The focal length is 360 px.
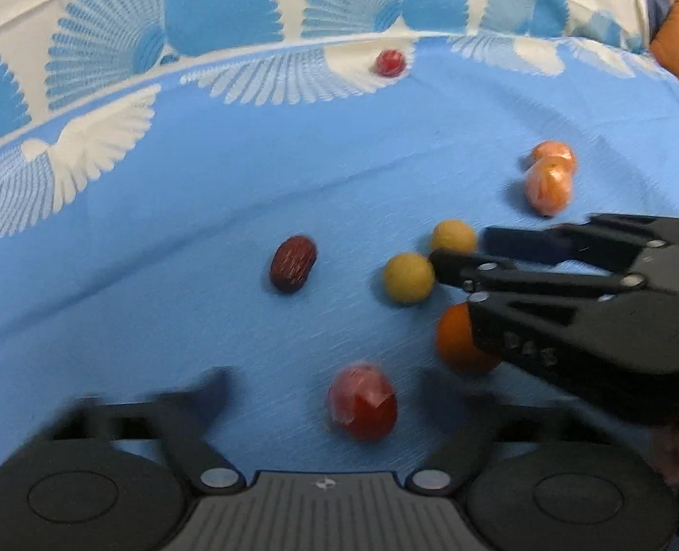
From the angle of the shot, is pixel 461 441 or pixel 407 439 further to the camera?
pixel 407 439

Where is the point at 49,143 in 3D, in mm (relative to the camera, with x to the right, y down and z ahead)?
(-303, -143, 269)

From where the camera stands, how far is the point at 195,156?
253mm

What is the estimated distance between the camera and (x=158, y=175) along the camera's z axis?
0.242 m

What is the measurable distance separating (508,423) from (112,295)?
210mm

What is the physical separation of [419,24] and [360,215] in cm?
38.2

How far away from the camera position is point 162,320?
0.177 meters

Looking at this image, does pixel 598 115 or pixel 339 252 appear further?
pixel 598 115

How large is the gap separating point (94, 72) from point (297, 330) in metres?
0.351

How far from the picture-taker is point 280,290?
187mm

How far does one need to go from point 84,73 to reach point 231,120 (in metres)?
0.193

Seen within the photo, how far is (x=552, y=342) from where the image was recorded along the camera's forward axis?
9.1 cm

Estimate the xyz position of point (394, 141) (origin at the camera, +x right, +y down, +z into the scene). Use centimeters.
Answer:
(4.2, -10.2, 26.0)

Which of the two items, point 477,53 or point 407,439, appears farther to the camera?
point 477,53

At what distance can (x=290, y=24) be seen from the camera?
34.4cm

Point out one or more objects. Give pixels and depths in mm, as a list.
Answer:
- wrapped red fruit (363, 407): 132 mm

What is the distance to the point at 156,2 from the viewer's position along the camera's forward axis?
256 millimetres

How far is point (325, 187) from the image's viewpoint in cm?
23.1
